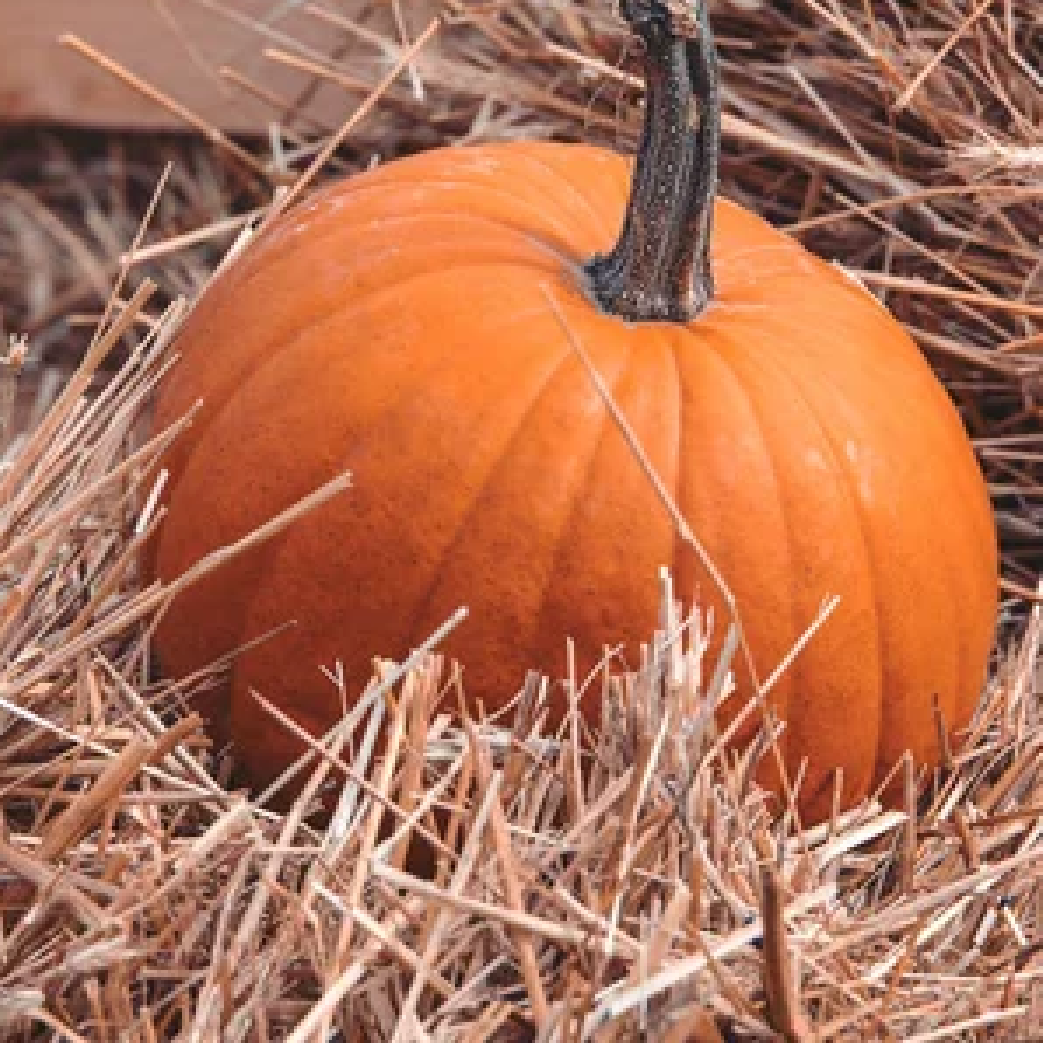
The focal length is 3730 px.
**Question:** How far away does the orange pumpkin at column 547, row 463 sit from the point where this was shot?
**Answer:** 108.3 centimeters

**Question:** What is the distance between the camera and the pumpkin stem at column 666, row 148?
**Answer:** 110.5 centimeters

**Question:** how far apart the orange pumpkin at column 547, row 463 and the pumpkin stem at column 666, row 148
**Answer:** 10.2 centimeters

